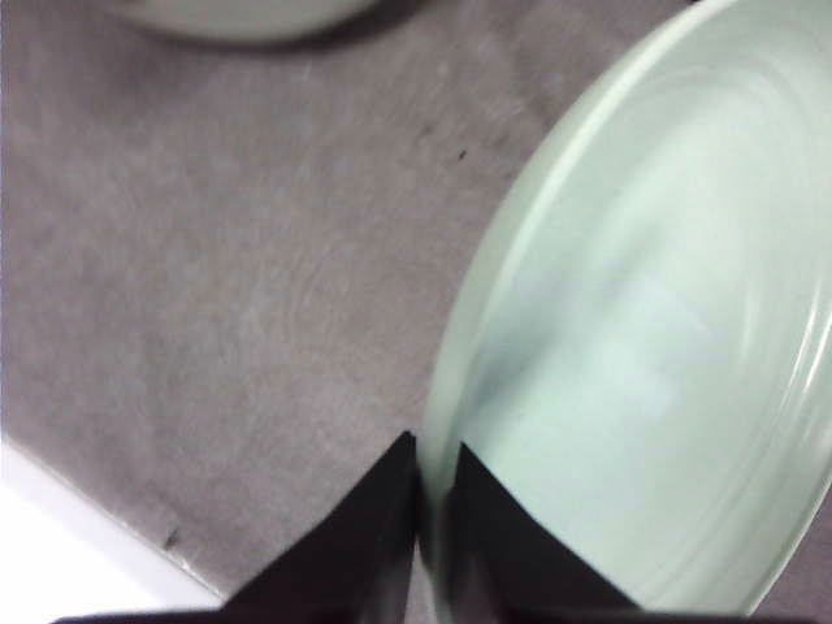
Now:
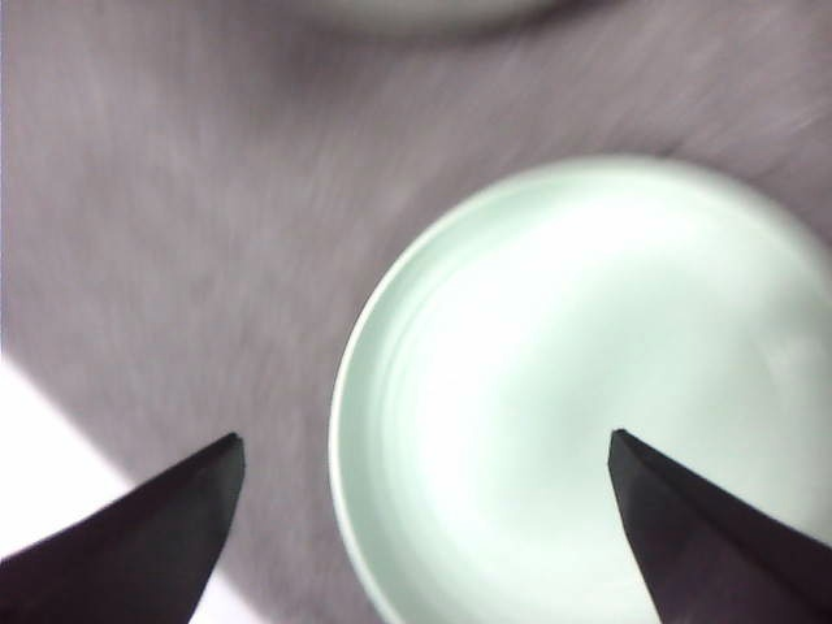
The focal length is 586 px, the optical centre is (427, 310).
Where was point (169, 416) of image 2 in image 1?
[10, 351]
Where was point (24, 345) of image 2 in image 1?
out of view
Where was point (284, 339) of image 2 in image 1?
[121, 278]
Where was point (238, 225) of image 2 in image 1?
[78, 188]
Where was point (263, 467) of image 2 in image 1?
[102, 385]
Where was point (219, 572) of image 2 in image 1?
[60, 481]
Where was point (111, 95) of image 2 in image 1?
out of view
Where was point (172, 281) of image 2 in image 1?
[14, 235]
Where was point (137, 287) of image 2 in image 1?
out of view
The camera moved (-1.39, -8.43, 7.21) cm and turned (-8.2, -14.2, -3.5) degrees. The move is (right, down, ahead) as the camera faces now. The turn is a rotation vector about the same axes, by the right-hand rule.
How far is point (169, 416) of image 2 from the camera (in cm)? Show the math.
Same point in image 1: (10, 351)
Lens distortion: small
With the camera's turn undone = (10, 351) rotated by (8.2, 14.2, 3.5) degrees = (199, 248)
Parallax in y = 248 − 416 = -168 px
Pixels from centre = 248 − 310 = -62 px
Depth = (focal length × move down − pixels from centre × move ahead) / parallax = (586 × (-8.43) − (-62) × 7.21) / (-168) = (-4939.98 − (-447.02)) / (-168) = -4492.96 / (-168) = 26.7 cm
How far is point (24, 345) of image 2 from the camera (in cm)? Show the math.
Same point in image 1: out of view, so can't triangulate
Estimated depth ≈ 28.1 cm
